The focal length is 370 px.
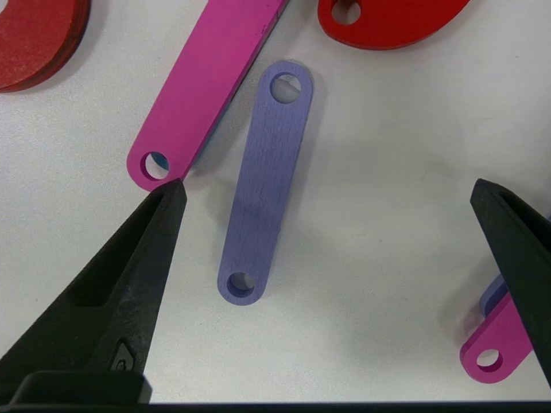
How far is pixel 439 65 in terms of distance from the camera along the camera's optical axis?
12.2cm

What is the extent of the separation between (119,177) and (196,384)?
0.291 ft

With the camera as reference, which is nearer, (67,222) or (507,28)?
(507,28)

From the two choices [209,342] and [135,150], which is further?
[209,342]

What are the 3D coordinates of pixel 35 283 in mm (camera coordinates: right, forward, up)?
(-93, 150, -30)

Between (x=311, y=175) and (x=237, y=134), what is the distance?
0.099ft

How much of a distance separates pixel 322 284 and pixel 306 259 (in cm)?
1.2

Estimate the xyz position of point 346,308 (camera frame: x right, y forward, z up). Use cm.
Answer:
(2.8, 14.4, -4.0)

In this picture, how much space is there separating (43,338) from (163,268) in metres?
0.038

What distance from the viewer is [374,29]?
116 millimetres

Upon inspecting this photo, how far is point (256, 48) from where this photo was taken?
0.386 ft

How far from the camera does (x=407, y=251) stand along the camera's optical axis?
0.450 feet

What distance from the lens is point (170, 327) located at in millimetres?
150

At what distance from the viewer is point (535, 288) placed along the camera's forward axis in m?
0.083

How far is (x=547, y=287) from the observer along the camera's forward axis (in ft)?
0.257

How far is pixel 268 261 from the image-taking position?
136mm

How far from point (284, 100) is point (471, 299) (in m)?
0.104

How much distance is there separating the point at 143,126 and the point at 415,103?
0.093 metres

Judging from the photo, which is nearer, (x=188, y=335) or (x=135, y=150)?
(x=135, y=150)

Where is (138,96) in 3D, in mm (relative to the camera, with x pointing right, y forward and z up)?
(-48, 132, 39)

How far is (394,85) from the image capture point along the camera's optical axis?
0.410ft
